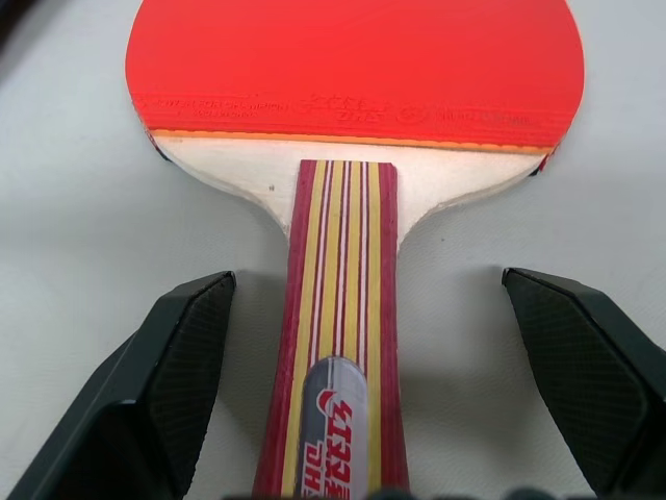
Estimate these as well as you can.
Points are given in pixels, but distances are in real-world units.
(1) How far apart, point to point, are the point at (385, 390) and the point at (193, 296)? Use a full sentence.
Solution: The direct distance between the point at (385, 390) and the point at (193, 296) works out to 4.0 centimeters.
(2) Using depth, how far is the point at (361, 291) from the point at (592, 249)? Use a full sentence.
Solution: Going straight from the point at (361, 291) to the point at (592, 249) covers 6.9 centimeters.
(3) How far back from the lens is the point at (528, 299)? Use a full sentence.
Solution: The distance between the camera and the point at (528, 299) comes out to 8.8 centimeters.
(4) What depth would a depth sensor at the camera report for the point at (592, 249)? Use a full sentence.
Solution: Along the camera's viewing axis, the point at (592, 249) is 10.8 centimeters out.
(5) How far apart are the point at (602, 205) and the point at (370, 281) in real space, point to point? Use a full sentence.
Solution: Measured in 3D, the distance from the point at (602, 205) to the point at (370, 281) is 7.6 centimeters.
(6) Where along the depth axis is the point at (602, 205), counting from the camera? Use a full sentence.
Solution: Relative to the camera, the point at (602, 205) sits at a depth of 11.3 centimeters.
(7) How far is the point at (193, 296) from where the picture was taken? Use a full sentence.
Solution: The estimated depth of the point at (193, 296) from the camera is 7.7 centimeters.
